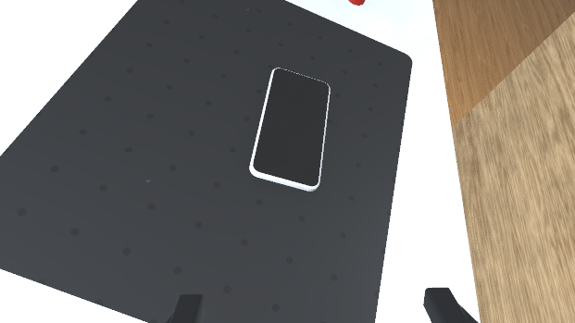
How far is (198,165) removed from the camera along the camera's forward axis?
37.4cm

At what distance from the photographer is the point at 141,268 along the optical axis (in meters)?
0.31

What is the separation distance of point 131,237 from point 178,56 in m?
0.20

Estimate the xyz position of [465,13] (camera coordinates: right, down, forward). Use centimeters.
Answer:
(88.1, -73.4, 200.9)

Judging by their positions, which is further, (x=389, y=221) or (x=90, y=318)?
(x=389, y=221)

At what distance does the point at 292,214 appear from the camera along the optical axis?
37.5 centimetres

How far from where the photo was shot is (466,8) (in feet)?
6.68

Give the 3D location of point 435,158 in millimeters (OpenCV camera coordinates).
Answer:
(170, -3, 464)

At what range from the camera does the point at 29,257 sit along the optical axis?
0.971 ft

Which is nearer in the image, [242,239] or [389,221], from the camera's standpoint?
[242,239]

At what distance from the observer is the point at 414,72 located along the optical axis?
534 millimetres

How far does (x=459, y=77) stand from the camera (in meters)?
1.72

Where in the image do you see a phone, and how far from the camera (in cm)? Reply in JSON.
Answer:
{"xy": [292, 130], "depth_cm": 41.5}

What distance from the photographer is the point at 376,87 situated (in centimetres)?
49.8

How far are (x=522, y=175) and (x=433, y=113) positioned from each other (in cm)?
40.6

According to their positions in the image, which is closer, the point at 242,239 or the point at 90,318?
the point at 90,318

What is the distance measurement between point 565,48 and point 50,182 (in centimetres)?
86.7

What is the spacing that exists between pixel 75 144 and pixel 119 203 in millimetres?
68
